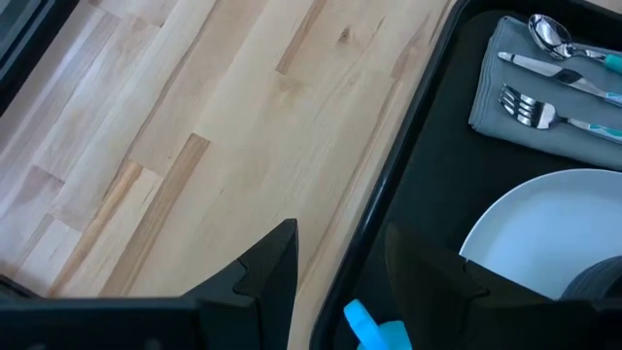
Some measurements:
Operator: Looking at this photo, what's the depth of the cup at (x=375, y=330)? (Unit: centimeters)
Robot: 21.3
Operator: Compared with the jaws, is the cup at (x=375, y=330) on the left or the right?
Robot: right
Operator: How far is the cup at (x=375, y=330) displaced vertically from the end effector's aim, in the end effector frame? (Unit: centimeters) Use signs: + is down.
Robot: +11.4
